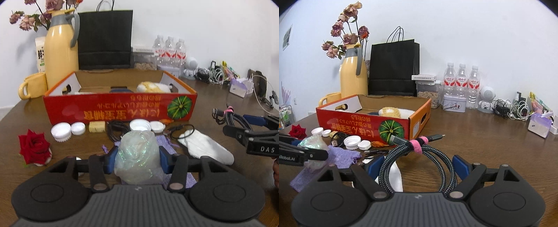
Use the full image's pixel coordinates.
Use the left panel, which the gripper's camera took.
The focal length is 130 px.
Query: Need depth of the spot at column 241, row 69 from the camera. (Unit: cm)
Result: 79.7 centimeters.
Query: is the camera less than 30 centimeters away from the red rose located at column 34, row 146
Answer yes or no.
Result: Yes.
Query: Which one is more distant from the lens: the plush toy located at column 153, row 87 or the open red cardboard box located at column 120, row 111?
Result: The plush toy.
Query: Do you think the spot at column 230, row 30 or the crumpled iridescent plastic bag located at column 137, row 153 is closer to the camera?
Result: The crumpled iridescent plastic bag located at column 137, row 153.
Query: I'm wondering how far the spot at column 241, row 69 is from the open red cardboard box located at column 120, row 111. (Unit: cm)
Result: 113.8 centimeters.
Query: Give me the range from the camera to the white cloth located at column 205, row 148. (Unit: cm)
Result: 19.1 centimeters.
